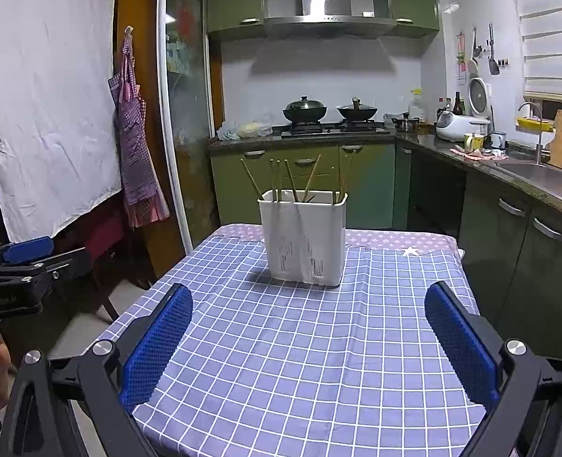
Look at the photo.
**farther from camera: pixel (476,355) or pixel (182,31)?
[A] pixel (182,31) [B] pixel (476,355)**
A

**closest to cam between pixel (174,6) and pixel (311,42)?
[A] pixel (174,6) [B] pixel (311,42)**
A

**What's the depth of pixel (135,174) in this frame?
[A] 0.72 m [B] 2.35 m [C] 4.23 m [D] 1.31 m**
D

